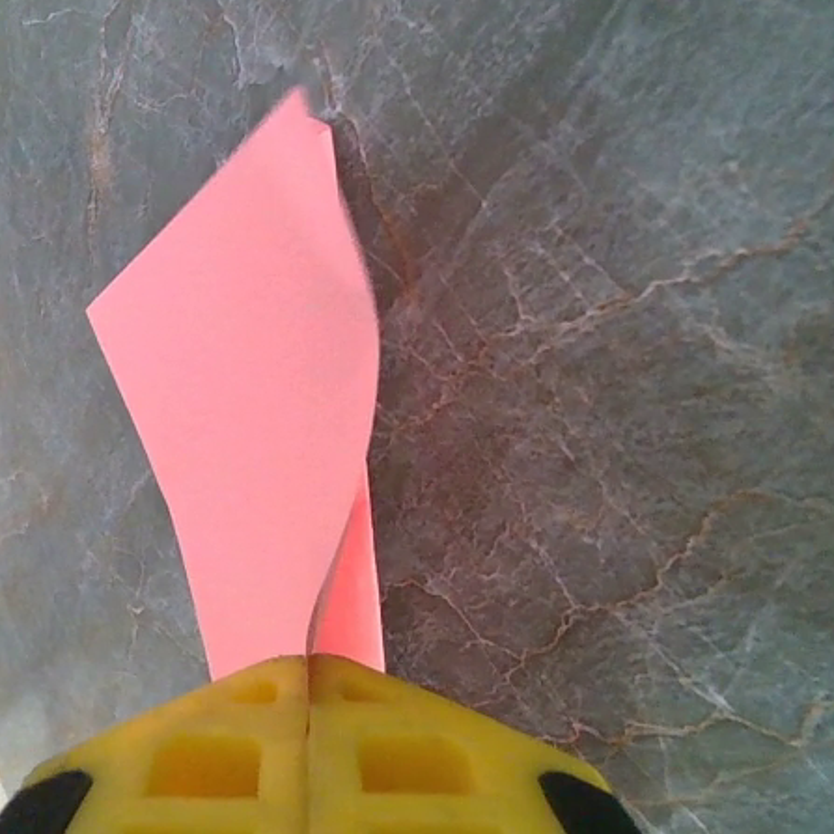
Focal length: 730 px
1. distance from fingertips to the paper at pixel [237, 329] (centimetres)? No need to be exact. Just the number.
8
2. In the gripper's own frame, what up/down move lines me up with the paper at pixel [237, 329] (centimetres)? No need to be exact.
2 up
